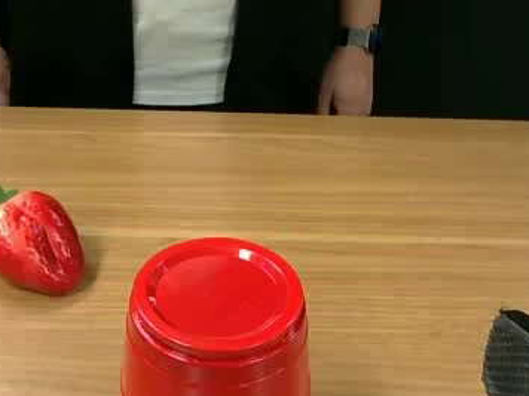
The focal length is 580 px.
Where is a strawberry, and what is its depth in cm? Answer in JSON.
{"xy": [26, 233], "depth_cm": 36.2}
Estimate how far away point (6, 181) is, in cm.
49.9
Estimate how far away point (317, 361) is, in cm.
32.5
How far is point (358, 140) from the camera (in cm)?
57.7
